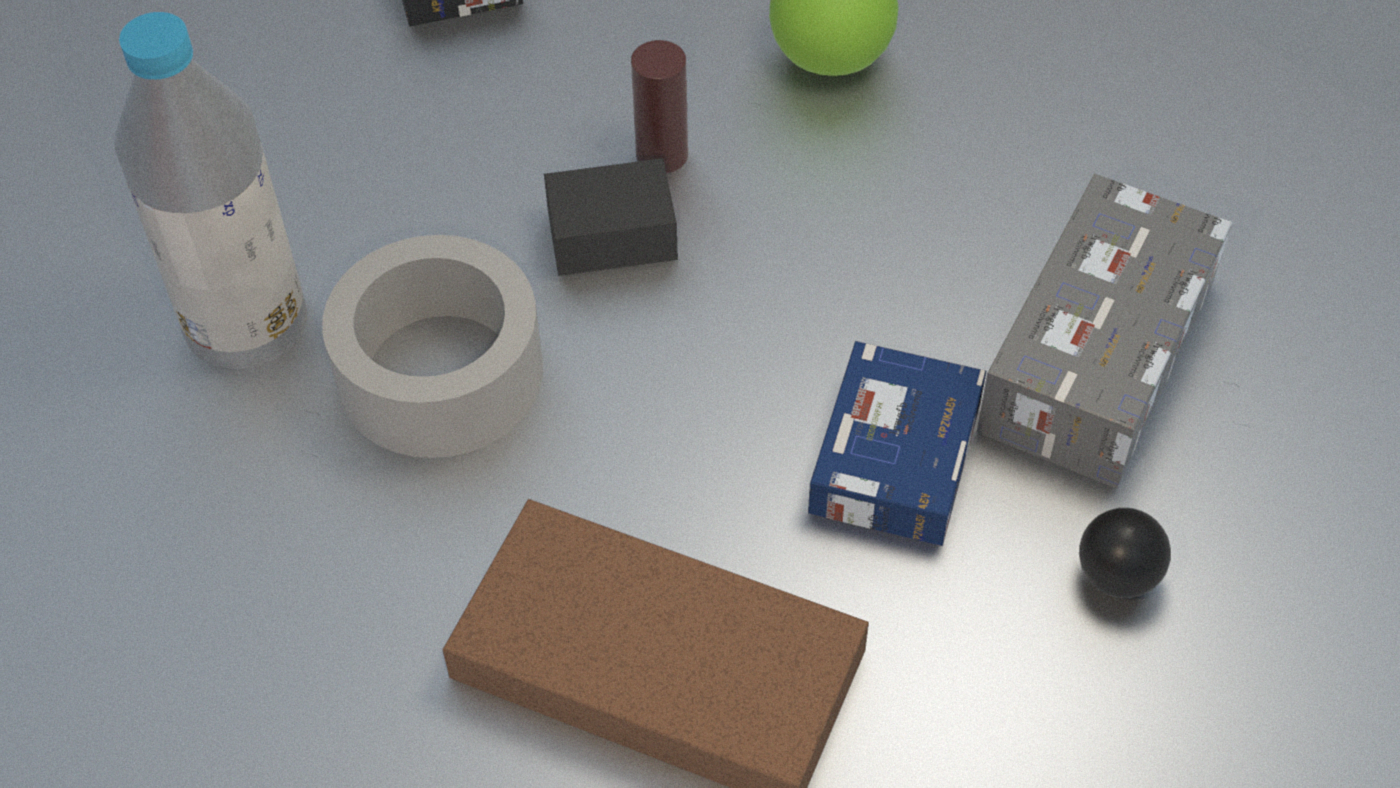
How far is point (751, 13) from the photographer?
3.826ft

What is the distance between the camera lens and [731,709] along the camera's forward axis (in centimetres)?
86.1

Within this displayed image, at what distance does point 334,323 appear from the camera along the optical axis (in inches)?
38.12

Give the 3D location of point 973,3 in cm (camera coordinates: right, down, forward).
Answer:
(16.5, -23.6, 116.9)

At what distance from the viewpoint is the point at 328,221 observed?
3.517 feet

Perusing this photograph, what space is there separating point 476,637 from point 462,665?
15 mm

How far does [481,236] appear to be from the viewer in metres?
1.064

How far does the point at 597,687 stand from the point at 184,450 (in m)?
0.265

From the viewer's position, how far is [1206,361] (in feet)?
3.308

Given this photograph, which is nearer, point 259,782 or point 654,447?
point 259,782

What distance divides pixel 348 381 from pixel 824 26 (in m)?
0.342

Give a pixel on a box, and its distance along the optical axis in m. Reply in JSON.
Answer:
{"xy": [1102, 329], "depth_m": 0.955}

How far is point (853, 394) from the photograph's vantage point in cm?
96.3

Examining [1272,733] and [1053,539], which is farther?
[1053,539]

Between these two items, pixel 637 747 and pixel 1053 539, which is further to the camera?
pixel 1053 539

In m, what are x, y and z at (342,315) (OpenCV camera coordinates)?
(-0.180, -0.039, 0.971)

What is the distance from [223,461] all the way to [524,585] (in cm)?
18.6

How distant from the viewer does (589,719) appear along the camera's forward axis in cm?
87.5
